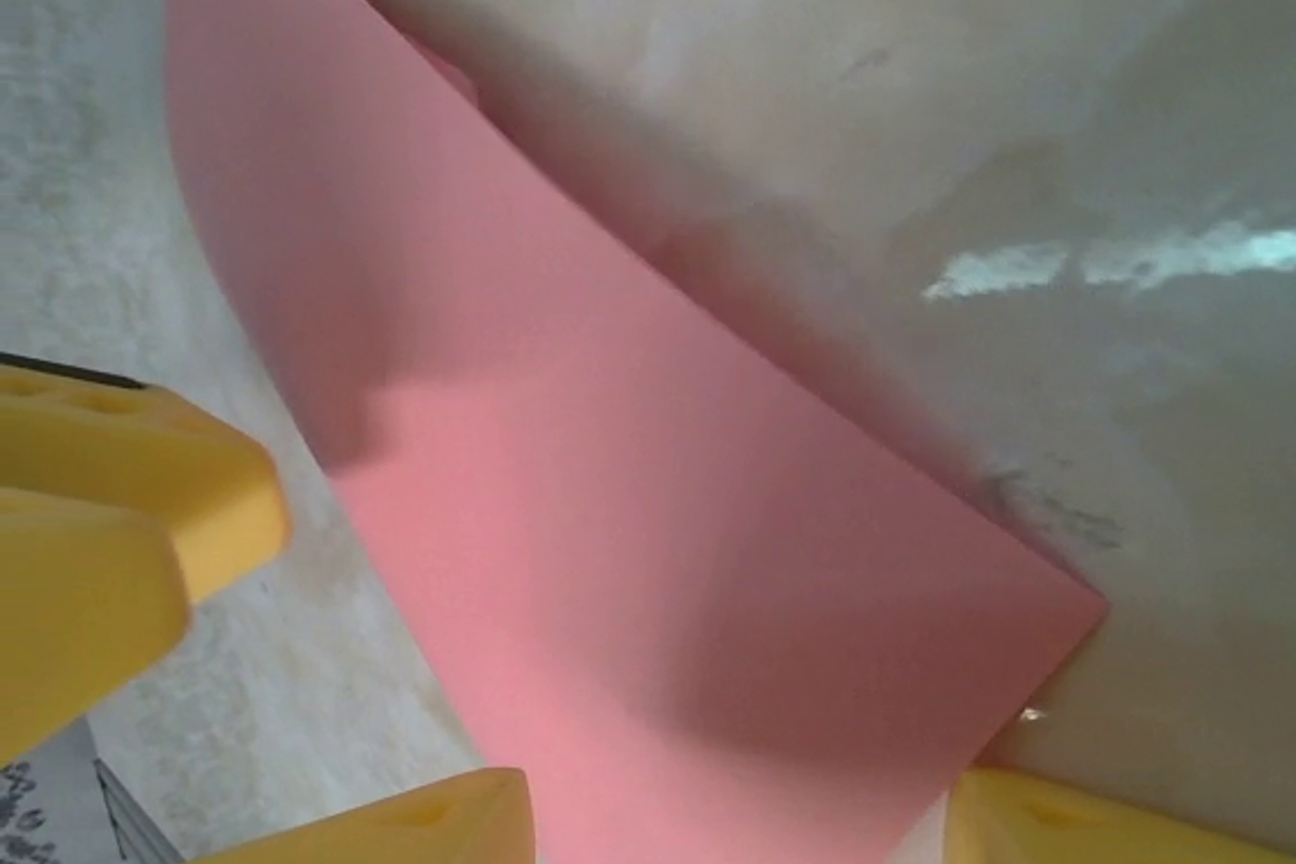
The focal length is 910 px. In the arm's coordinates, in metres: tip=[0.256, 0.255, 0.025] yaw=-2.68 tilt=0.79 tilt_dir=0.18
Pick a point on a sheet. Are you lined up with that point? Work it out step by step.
Sheet: pixel (667, 575)
Going straight down, the gripper lands at: (818, 762)
Gap right in the picture ≈ -0.024 m
Gap up in the picture ≈ 0.016 m
Picture right, in the arm's axes = (cos(yaw), sin(yaw)) = (cos(-2.68), sin(-2.68)) = (-0.895, -0.445)
Picture up, in the arm's axes = (-sin(yaw), cos(yaw)) = (0.445, -0.895)
Move = gap right × picture right + gap up × picture up = -0.024 × (-0.895, -0.445) + 0.016 × (0.445, -0.895) = (0.029, -0.004) m
Goal = tip + move = (0.256, 0.255) + (0.029, -0.004) = (0.285, 0.251) m
Distance to move = √(0.029² + (-0.004)²) = 0.029 m
Lined up (within 0.02 m)? 0.029 ≥ 0.02, so no
